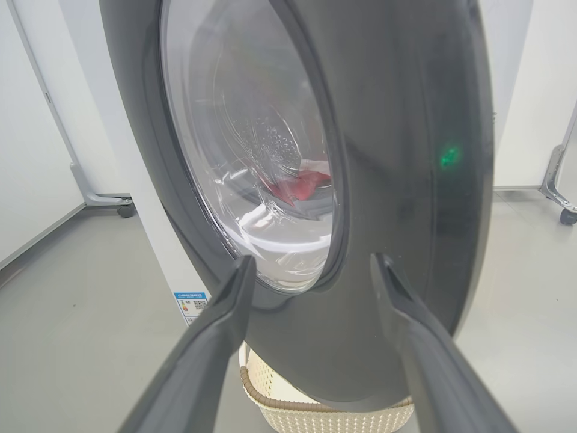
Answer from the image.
What distance is there between the spot at pixel (82, 27) and the spot at pixel (541, 367) in cm? No need to be exact. Answer: 94
What's the z-distance of the spot at pixel (71, 21) from the camera in cm? No need to be exact. Answer: 39
From the viewpoint of this shot, is the spot at pixel (164, 238) under 99 centimetres away? Return a boolean. Answer: true
If I drew a straight line from the spot at pixel (339, 391) to the spot at pixel (164, 238), how long would it be in cm? No need to be exact. Answer: 44
dist the spot at pixel (558, 253) to the spot at pixel (71, 21) in cm? No need to be exact. Answer: 121
